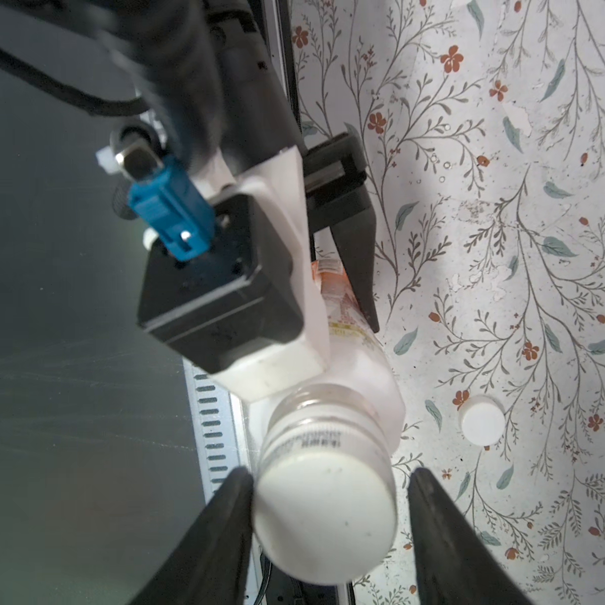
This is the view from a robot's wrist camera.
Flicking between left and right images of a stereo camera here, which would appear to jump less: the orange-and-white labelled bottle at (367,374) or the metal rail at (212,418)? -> the metal rail
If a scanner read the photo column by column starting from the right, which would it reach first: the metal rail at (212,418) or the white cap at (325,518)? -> the white cap
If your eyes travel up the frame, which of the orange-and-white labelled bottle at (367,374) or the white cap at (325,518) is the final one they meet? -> the orange-and-white labelled bottle
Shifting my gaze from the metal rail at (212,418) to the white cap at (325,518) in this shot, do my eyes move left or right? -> right
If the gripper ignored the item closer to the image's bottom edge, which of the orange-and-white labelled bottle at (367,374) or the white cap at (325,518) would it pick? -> the orange-and-white labelled bottle
